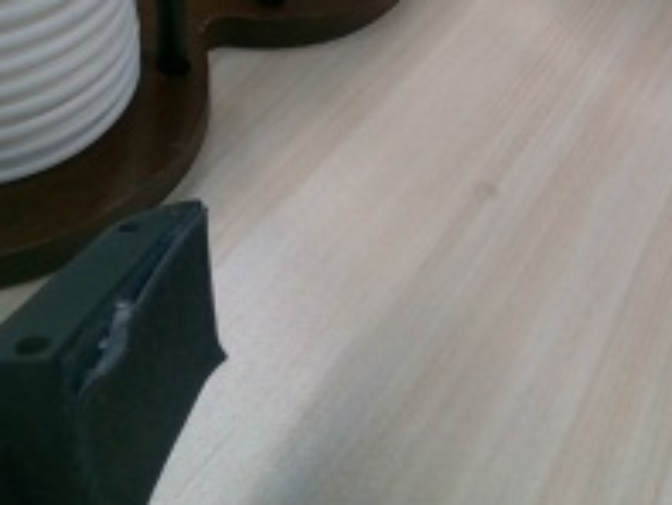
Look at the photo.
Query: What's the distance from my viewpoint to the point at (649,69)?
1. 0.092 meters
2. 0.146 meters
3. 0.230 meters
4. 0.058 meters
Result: 3
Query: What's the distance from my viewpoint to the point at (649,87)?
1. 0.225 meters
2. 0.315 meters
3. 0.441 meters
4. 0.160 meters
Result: 1
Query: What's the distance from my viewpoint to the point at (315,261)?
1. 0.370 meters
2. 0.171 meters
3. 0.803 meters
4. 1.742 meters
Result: 2
